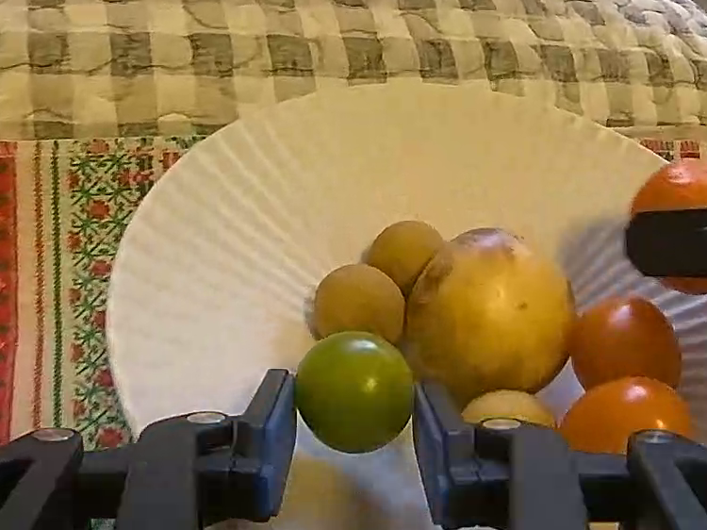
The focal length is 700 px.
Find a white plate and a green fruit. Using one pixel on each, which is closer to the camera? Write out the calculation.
White plate: pixel (281, 198), depth ≈ 23.1 cm
Green fruit: pixel (354, 385), depth ≈ 14.3 cm
Compare the depths: 14.3 < 23.1
Closer: green fruit
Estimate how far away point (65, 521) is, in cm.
7.9
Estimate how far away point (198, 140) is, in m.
0.252
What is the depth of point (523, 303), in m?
0.187
